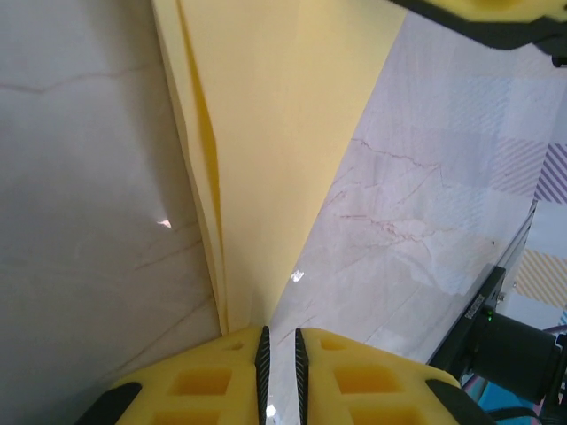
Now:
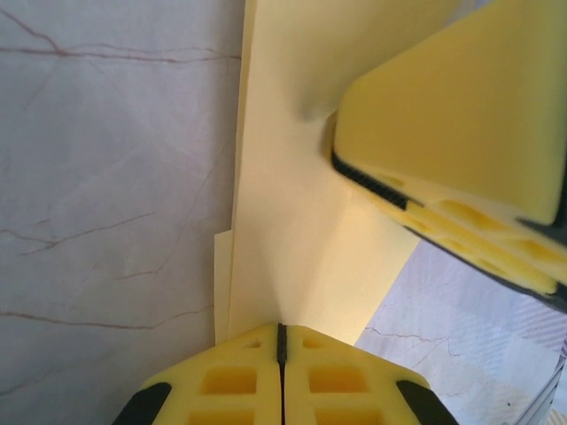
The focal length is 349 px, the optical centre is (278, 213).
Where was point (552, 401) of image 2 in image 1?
[526, 241]
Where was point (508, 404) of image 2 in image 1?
[493, 242]
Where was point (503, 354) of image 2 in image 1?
[489, 191]
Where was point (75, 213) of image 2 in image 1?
out of view
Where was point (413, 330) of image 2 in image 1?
[405, 151]
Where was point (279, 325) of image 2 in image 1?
on the gripper
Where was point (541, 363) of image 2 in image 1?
[519, 204]
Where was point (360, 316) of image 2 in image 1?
[346, 120]
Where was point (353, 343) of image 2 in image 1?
[343, 155]
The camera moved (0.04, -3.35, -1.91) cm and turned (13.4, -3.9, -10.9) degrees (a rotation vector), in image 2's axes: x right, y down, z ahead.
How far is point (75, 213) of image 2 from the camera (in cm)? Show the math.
Match in image 1: out of view, so can't triangulate
Estimated depth ~ 5.7 cm
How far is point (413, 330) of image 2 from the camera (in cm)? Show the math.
Match in image 1: (405, 151)
Lens distortion: small
Without the rotation = (405, 151) rotated by (-13.4, 3.9, 10.9) degrees = (434, 260)
Shift in y = 260 - 330 = -70 px
Pixels from centre = 260 - 213 = 47 px
Depth = (focal length * move down - pixels from centre * move ahead) / shift = (349 * (-3.35) - 47 * (-1.91)) / (-70) = (-1169.15 - (-89.77)) / (-70) = -1079.38 / (-70) = 15.4 cm
